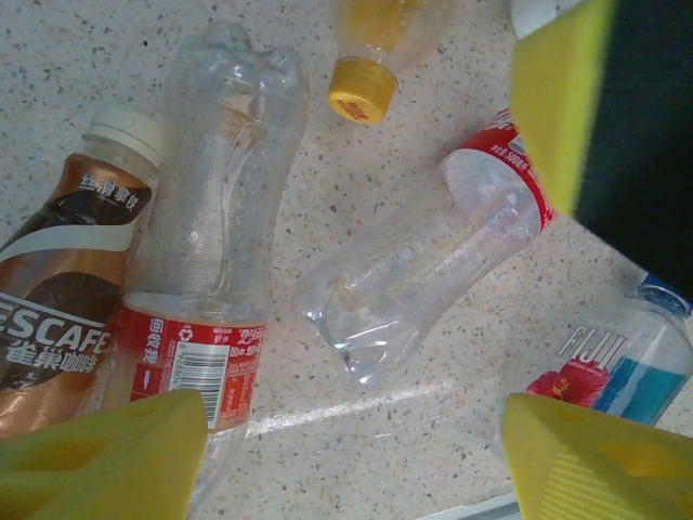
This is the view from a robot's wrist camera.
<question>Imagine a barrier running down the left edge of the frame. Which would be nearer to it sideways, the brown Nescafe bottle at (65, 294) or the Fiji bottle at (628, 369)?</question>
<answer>the brown Nescafe bottle</answer>
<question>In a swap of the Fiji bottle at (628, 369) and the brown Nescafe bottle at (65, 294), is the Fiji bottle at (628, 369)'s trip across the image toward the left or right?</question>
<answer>left</answer>
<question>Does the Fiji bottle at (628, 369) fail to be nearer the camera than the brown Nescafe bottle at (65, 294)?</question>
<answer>yes</answer>
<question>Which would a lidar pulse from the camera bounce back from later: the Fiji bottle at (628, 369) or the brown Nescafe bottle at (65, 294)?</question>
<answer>the Fiji bottle</answer>
